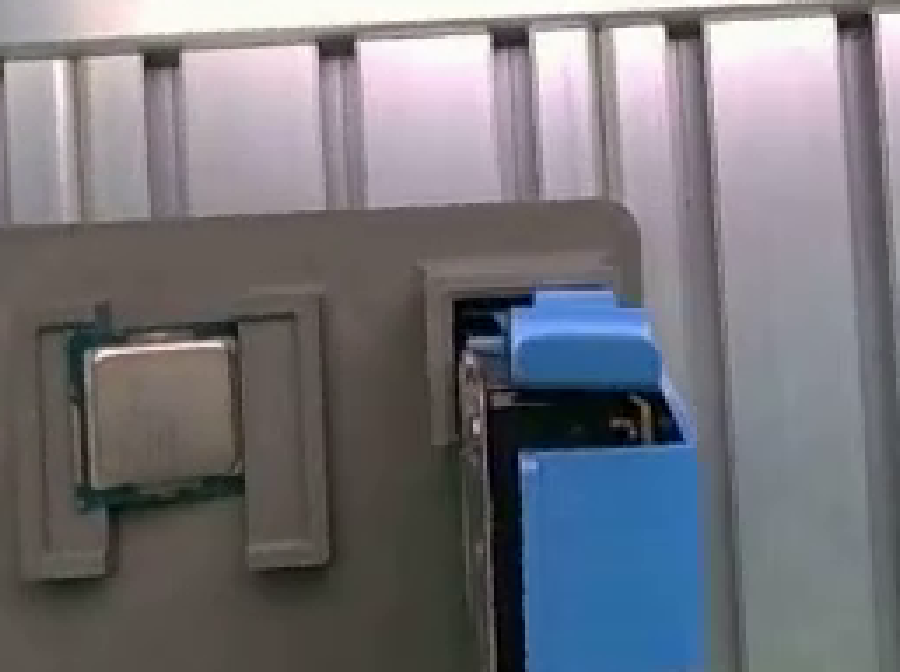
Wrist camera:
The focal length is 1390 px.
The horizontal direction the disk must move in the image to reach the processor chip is left.
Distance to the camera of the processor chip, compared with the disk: farther.
